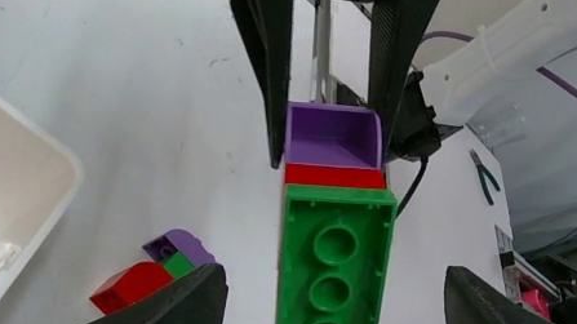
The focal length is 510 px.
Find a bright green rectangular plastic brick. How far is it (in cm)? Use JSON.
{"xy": [338, 230], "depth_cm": 14.1}
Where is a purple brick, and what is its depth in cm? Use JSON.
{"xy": [329, 136], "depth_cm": 18.1}
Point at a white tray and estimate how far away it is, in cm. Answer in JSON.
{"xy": [14, 178], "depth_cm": 27.8}
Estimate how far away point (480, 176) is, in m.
1.059
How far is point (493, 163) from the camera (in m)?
1.158
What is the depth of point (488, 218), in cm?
101.8
